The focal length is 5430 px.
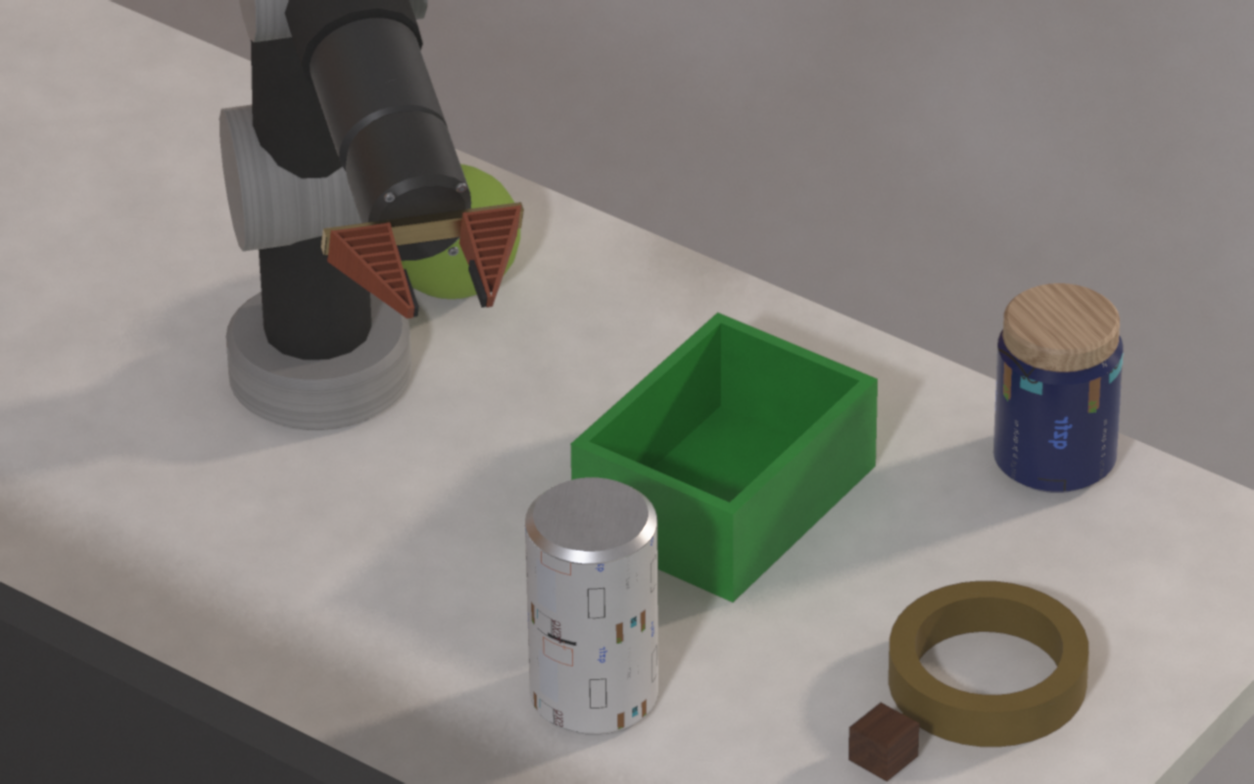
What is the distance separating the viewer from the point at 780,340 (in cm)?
292.6

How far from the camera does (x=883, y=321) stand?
14.652 ft

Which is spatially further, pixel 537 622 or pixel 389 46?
pixel 537 622

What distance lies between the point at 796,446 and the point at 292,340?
29.4 cm

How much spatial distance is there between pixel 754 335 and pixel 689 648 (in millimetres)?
200

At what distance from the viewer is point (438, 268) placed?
118.73 inches

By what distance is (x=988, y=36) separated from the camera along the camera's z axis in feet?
15.703

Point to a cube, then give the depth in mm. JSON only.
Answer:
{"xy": [884, 741], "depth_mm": 2726}

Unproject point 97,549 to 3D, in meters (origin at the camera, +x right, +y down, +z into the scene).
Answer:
(-0.282, 0.084, 2.889)

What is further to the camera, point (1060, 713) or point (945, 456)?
point (945, 456)

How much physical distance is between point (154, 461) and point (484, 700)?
0.269 m

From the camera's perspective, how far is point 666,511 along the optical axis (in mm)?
2842

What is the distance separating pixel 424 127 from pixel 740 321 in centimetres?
47.0

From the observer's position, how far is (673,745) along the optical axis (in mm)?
2763

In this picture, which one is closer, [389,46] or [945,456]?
[389,46]

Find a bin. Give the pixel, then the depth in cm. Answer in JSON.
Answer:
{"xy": [735, 449], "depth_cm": 294.5}

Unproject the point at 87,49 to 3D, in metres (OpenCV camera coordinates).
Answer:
(-0.323, -0.205, 3.254)

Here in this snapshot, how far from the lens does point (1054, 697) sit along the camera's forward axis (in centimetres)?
275.2

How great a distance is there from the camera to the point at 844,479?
290.9 centimetres
